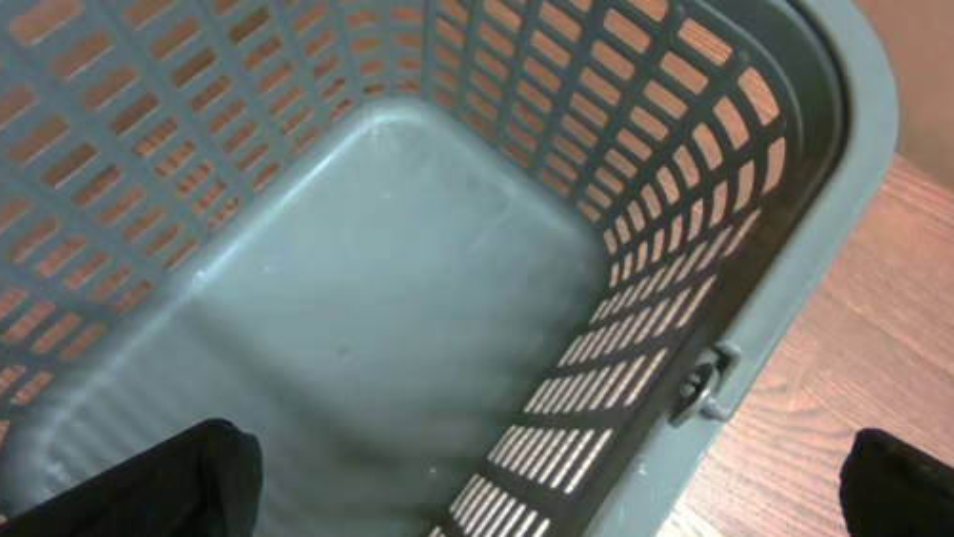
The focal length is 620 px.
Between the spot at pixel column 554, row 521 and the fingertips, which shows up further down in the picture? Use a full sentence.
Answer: In the picture, the spot at pixel column 554, row 521 appears further down.
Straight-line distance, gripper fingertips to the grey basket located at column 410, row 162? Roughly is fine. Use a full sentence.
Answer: The grey basket located at column 410, row 162 sits 15 in from the gripper's fingertips.
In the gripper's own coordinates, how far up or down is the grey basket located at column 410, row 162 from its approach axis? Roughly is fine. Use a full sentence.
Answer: The up/down move of the end effector in its own frame that lines it up with the grey basket located at column 410, row 162 is 3 in down.
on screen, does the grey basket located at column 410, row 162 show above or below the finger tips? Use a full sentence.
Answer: The grey basket located at column 410, row 162 appears above the finger tips in the picture.
